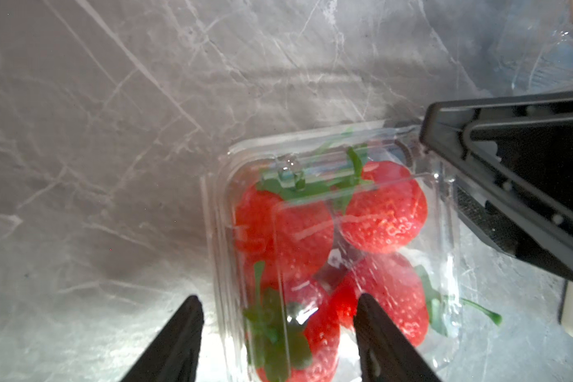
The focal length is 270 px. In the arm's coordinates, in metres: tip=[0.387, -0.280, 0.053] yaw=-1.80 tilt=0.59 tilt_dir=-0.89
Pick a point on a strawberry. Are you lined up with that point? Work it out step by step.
Strawberry: pixel (391, 286)
Spot straight below the gripper: (282, 309)
Offset right in the image ≈ 0.042 m
Offset up in the image ≈ 0.004 m
Image right, in the arm's axes = (cos(yaw), sin(yaw)) = (cos(-1.80), sin(-1.80)) = (-0.227, -0.974)
Image up, in the arm's axes = (-sin(yaw), cos(yaw)) = (0.974, -0.227)
Move = offset right × image right + offset up × image up = 0.042 × (-0.227, -0.974) + 0.004 × (0.974, -0.227) = (-0.006, -0.042) m
New position = tip + move = (0.387, -0.280) + (-0.006, -0.042) = (0.381, -0.322) m
Length of the move = √((-0.006)² + (-0.042)²) = 0.042 m
Lined up (within 0.02 m)? 0.042 ≥ 0.02, so no
